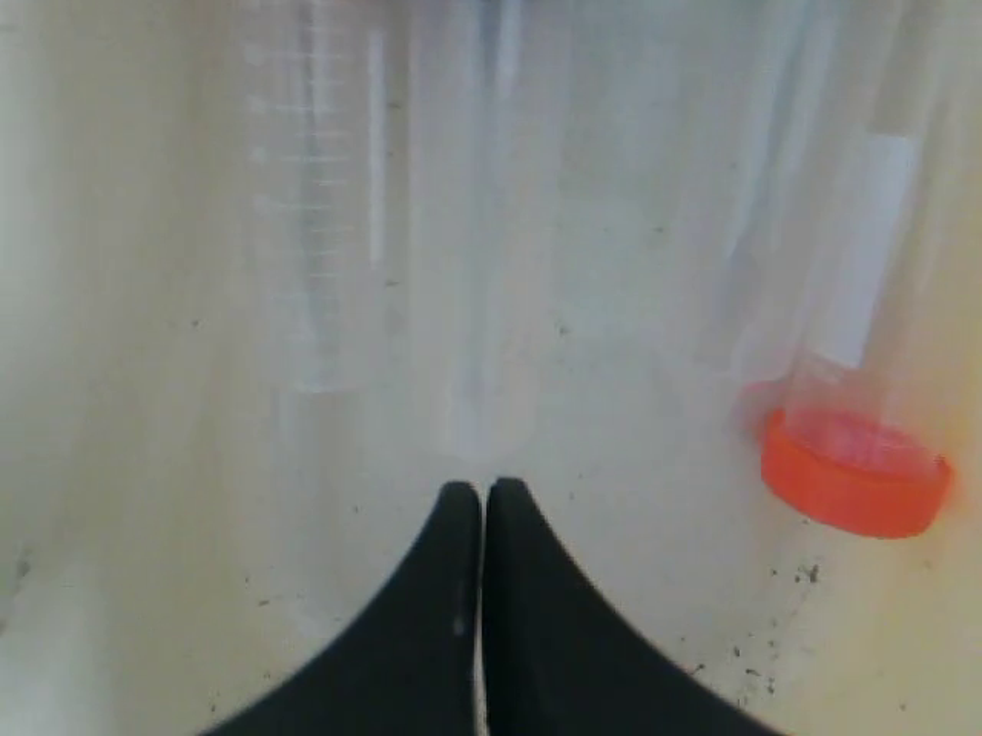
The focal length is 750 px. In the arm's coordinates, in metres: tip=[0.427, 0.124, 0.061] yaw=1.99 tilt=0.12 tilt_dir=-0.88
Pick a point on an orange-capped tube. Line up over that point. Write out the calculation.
Orange-capped tube: pixel (855, 468)
Where the gripper would land: (512, 378)
Offset right in the image ≈ 0.069 m
Offset up in the image ≈ -0.005 m
Image right, in the arm's axes = (cos(yaw), sin(yaw)) = (cos(1.99), sin(1.99)) = (-0.407, 0.913)
Image up, in the arm's axes = (-sin(yaw), cos(yaw)) = (-0.913, -0.407)
Move = offset right · image right + offset up · image up = 0.069 · (-0.407, 0.913) + (-0.005) · (-0.913, -0.407) = (-0.024, 0.065) m
Target = tip + move = (0.427, 0.124) + (-0.024, 0.065) = (0.403, 0.189) m
Distance to move = √((-0.024)² + 0.065²) = 0.069 m
Lined up before moving (within 0.02 m)? 0.069 ≥ 0.02, so no
